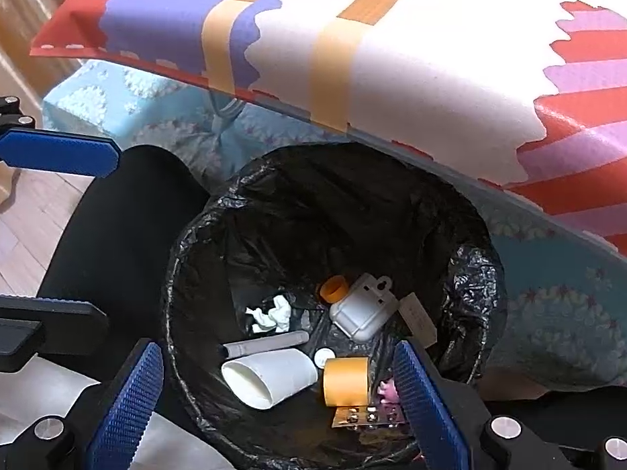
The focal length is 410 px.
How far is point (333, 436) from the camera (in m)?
0.297
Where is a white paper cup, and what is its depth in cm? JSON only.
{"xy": [266, 379], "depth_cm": 33.5}
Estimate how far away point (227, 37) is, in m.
0.243
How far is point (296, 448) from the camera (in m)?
0.269
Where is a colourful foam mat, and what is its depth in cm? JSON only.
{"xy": [421, 9], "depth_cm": 20.9}
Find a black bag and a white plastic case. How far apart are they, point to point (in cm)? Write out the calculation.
Black bag: pixel (474, 271), depth ≈ 24.4 cm
White plastic case: pixel (364, 308), depth ≈ 40.4 cm
Difference in the image plane ≈ 6.2 cm
Depth difference = 40.4 - 24.4 = 16.0 cm
Total distance = √(difference in the image plane² + depth difference²) = √(6.2² + 16.0²) = 17.2 cm
